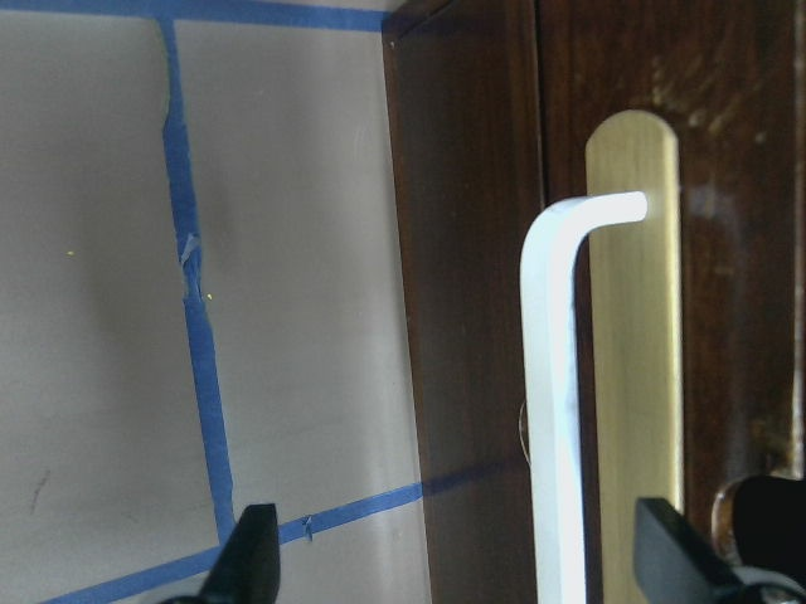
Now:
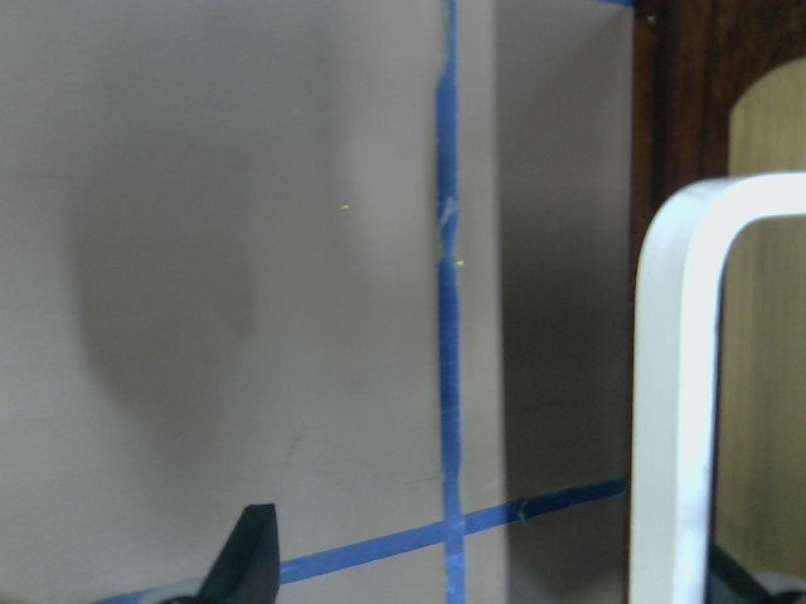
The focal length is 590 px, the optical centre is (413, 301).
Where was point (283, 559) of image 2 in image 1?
[38, 600]
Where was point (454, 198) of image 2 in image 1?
[194, 234]
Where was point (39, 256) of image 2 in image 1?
out of view
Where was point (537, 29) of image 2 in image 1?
[270, 64]
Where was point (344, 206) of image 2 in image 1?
[69, 253]
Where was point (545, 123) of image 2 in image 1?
[290, 155]
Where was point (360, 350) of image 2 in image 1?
[104, 389]
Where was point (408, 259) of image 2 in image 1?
[149, 297]
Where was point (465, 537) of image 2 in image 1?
hidden
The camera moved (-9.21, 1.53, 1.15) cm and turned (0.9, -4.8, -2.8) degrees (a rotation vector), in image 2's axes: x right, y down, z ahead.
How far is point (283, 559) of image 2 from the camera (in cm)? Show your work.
In image 1: (38, 600)
Lens distortion: small
Without the rotation = (38, 600) rotated by (-0.9, 4.8, 2.8) degrees = (88, 580)
Disparity in x = 88 - 283 = -195 px
Pixels from centre = 88 - 413 = -325 px
Depth = (focal length * move right - pixels from centre * move ahead) / disparity = (590 * (-9.21) - (-325) * 1.15) / (-195) = (-5433.9 - (-373.75)) / (-195) = -5060.15 / (-195) = 25.9 cm
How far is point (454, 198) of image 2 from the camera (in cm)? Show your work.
In image 1: (194, 234)
Lens distortion: small
Without the rotation = (194, 234) rotated by (-0.9, 4.8, 2.8) degrees = (252, 236)
Disparity in x = 252 - 454 = -202 px
Pixels from centre = 252 - 413 = -161 px
Depth = (focal length * move right - pixels from centre * move ahead) / disparity = (590 * (-9.21) - (-161) * 1.15) / (-202) = (-5433.9 - (-185.15)) / (-202) = -5248.75 / (-202) = 26.0 cm
